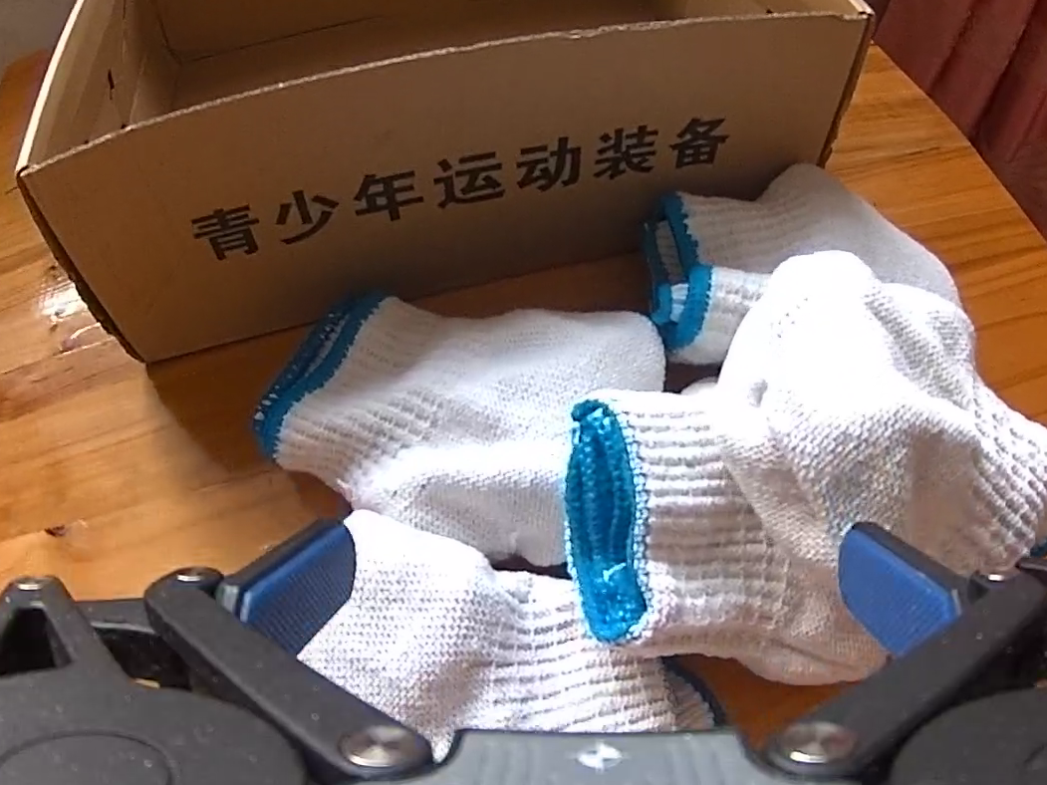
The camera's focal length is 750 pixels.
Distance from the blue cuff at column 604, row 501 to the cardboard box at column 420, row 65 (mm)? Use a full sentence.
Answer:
Between the cardboard box at column 420, row 65 and the blue cuff at column 604, row 501, the distance is 134 mm.
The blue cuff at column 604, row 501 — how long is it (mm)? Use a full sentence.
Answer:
A ruler laid along the blue cuff at column 604, row 501 would read about 60 mm.
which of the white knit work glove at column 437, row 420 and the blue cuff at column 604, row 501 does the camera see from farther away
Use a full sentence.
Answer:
In this photo, of the white knit work glove at column 437, row 420 and the blue cuff at column 604, row 501, the more distant one is the white knit work glove.
